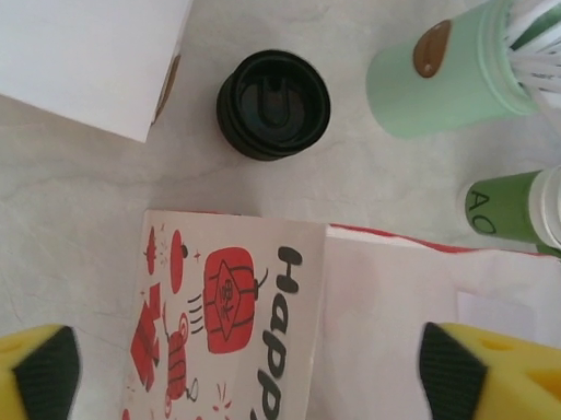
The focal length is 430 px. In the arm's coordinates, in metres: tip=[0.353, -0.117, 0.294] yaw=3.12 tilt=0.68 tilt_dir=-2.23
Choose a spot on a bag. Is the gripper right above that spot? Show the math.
Bag: at (230, 314)
Spot straight below the gripper: (94, 254)
Gap right in the image ≈ 0.030 m
Gap up in the image ≈ -0.011 m
Image right, in the arm's axes = (cos(yaw), sin(yaw)) = (cos(3.12), sin(3.12)) = (-1.000, 0.022)
Image up, in the arm's axes = (-sin(yaw), cos(yaw)) = (-0.022, -1.000)
Move = gap right × image right + gap up × image up = 0.030 × (-1.000, 0.022) + (-0.011) × (-0.022, -1.000) = (-0.030, 0.012) m
Target = tip + move = (0.353, -0.117) + (-0.030, 0.012) = (0.323, -0.105) m
Length of the move = √((-0.030)² + 0.012²) = 0.032 m
Lined up (within 0.02 m)? 0.032 ≥ 0.02, so no
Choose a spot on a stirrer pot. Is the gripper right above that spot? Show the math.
Stirrer pot: at (437, 73)
Spot straight below the gripper: (94, 254)
Gap right in the image ≈ 0.275 m
Gap up in the image ≈ 0.154 m
Image right, in the arm's axes = (cos(yaw), sin(yaw)) = (cos(3.12), sin(3.12)) = (-1.000, 0.022)
Image up, in the arm's axes = (-sin(yaw), cos(yaw)) = (-0.022, -1.000)
Move = gap right × image right + gap up × image up = 0.275 × (-1.000, 0.022) + 0.154 × (-0.022, -1.000) = (-0.278, -0.148) m
Target = tip + move = (0.353, -0.117) + (-0.278, -0.148) = (0.075, -0.265) m
Length of the move = √((-0.278)² + (-0.148)²) = 0.315 m
Lined up (within 0.02 m)? 0.315 ≥ 0.02, so no
